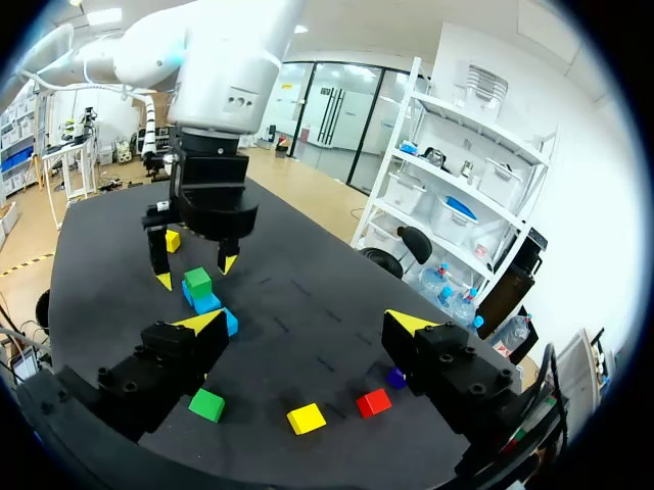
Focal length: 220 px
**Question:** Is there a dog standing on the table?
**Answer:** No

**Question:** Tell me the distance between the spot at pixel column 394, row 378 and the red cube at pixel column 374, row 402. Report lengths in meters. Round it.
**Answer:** 0.06 meters

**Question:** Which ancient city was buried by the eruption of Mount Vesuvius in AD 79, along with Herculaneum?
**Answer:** Pompeii

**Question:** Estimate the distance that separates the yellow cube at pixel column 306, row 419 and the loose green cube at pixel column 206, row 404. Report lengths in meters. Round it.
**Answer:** 0.11 meters

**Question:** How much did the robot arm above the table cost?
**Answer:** Can't tell from the photo

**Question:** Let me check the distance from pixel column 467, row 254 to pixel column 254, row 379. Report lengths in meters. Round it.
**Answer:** 1.50 meters

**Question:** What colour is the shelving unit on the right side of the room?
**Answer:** White

